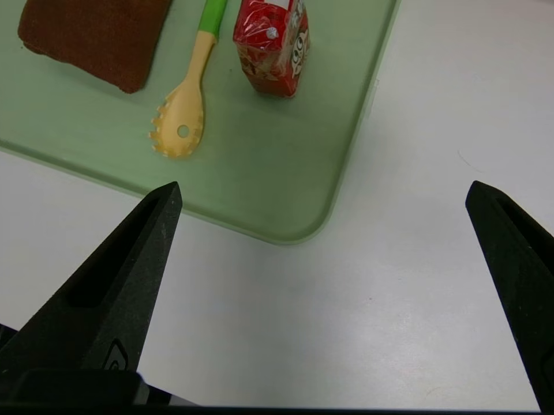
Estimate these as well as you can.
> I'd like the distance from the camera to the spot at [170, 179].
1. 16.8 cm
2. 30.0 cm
2. 30.0 cm
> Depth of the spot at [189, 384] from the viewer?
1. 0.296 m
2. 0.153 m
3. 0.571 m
1. 0.296 m
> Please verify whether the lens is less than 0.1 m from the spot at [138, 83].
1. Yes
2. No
2. No
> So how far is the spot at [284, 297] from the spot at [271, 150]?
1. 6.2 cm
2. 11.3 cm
2. 11.3 cm
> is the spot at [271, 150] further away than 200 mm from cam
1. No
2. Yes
2. Yes
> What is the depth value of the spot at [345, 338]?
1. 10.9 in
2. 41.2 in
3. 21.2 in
1. 10.9 in
